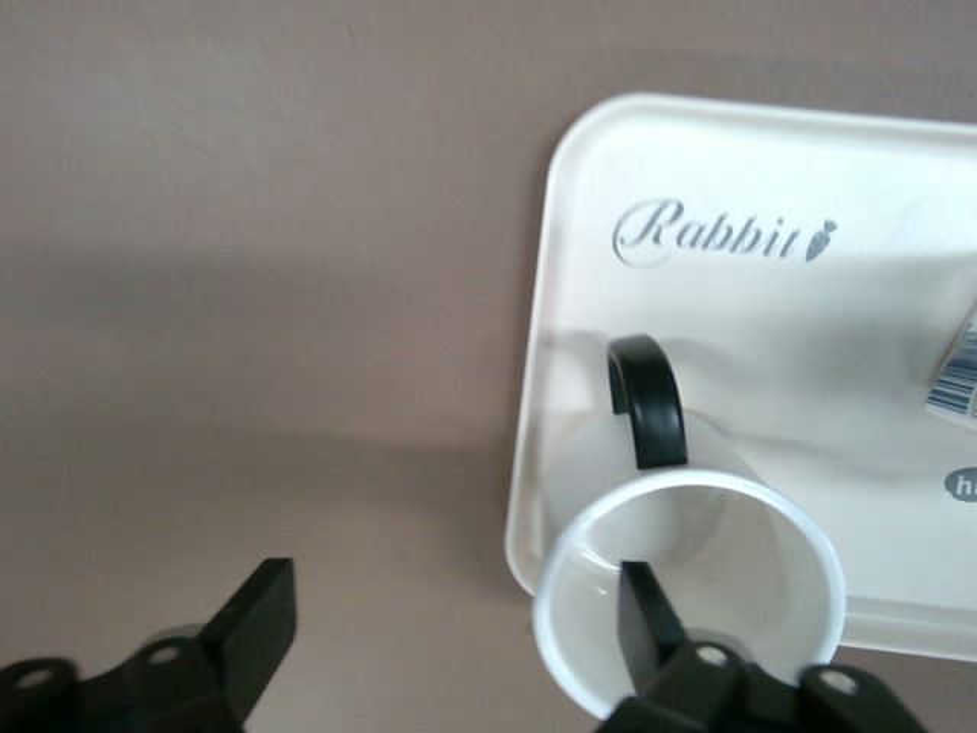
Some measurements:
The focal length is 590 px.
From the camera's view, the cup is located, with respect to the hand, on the right.
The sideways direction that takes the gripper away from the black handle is left.
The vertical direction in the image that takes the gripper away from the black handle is down.
